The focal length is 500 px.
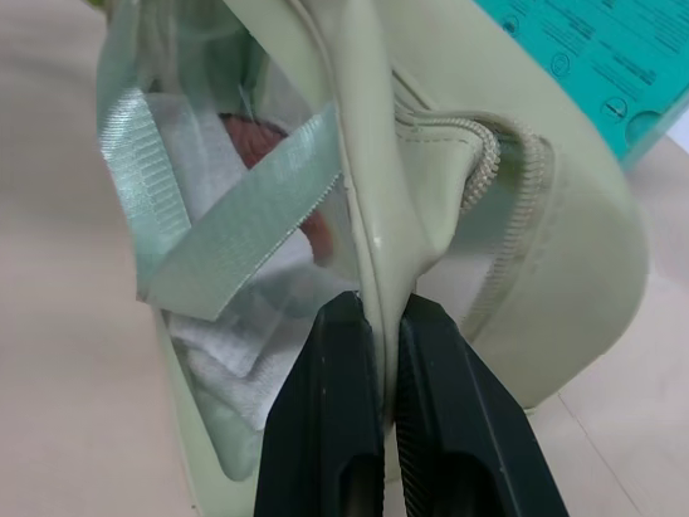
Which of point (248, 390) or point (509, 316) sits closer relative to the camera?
point (509, 316)

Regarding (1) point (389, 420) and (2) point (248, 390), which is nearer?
(1) point (389, 420)

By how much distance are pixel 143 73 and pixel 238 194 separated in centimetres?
9.5

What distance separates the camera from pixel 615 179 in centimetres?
10.4

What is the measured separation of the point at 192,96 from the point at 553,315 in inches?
6.06

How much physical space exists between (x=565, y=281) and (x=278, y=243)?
0.063 m

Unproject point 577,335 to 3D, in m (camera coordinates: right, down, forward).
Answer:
(0.055, 0.018, 0.117)

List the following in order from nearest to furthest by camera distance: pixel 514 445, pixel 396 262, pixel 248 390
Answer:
pixel 514 445, pixel 396 262, pixel 248 390

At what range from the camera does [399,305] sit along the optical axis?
82 millimetres

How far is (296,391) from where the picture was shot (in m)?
0.069

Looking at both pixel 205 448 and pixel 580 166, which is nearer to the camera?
pixel 580 166

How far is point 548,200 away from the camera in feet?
0.315

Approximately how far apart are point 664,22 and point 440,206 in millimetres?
328

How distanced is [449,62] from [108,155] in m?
0.113

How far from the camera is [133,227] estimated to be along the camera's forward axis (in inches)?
6.13

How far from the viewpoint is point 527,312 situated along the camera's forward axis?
0.354ft

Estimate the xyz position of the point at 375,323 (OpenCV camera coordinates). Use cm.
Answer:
(0.5, 1.0, 7.9)

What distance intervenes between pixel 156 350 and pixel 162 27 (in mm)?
126

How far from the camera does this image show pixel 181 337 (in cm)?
19.0

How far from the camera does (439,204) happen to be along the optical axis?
9.2cm

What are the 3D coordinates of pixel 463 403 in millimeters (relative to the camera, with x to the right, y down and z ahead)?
(16, 19, 66)

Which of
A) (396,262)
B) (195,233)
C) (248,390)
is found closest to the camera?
(396,262)

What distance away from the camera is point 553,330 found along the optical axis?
0.113m
